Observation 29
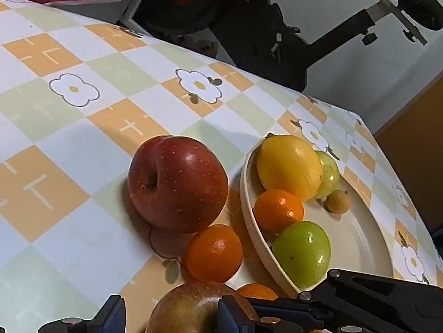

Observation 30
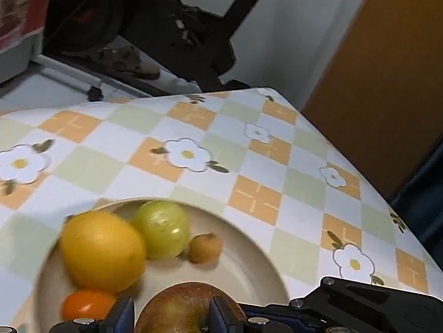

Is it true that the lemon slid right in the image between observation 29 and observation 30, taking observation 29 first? No
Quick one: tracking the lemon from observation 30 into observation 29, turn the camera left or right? Right
